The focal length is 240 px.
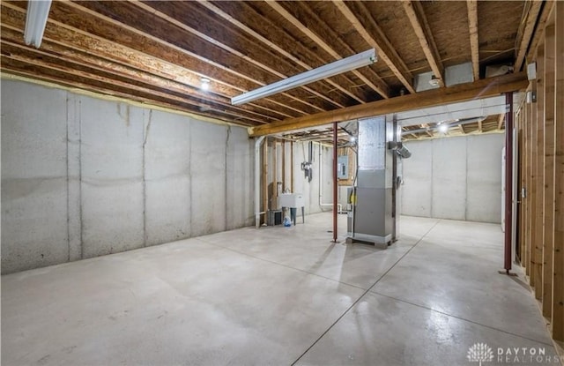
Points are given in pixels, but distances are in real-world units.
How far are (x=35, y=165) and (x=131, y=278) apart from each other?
2102 mm

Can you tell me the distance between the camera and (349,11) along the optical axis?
6.21 ft

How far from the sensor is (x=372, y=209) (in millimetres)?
4332

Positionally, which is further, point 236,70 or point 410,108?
point 410,108

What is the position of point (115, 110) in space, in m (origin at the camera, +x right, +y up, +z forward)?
(-2.75, 1.20, 3.98)

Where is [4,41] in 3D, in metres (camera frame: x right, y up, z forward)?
(-2.67, 1.37, 2.32)

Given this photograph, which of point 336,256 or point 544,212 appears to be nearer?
point 544,212

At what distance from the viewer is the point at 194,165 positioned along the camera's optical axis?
16.5ft

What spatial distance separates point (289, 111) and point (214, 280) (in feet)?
11.3

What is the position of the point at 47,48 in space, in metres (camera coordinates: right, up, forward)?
(-2.40, 1.38, 2.45)

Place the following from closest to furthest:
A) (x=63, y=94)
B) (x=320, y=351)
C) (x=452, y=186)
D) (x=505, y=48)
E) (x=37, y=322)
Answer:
(x=320, y=351)
(x=37, y=322)
(x=505, y=48)
(x=63, y=94)
(x=452, y=186)

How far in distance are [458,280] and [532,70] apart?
2.33 m

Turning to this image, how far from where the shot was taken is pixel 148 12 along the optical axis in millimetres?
2168

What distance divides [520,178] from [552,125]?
6.40 feet

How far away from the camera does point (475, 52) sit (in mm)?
2496

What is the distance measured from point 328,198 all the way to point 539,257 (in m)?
6.81

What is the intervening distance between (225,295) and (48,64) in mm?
3325

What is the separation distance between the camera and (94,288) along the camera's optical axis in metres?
2.64

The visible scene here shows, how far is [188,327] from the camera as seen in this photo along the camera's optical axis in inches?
76.2

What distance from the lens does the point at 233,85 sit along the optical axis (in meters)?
3.39

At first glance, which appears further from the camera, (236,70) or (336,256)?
(336,256)

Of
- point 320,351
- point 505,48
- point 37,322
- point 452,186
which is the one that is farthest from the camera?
point 452,186

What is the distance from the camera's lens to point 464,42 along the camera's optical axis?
260 cm
